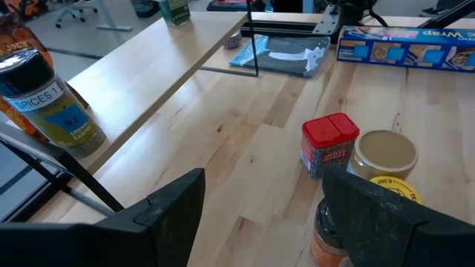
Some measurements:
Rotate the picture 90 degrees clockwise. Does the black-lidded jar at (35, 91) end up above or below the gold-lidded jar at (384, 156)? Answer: Above.
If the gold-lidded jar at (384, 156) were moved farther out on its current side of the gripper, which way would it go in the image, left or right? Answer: Right.
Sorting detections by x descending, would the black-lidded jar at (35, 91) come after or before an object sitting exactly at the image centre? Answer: After.
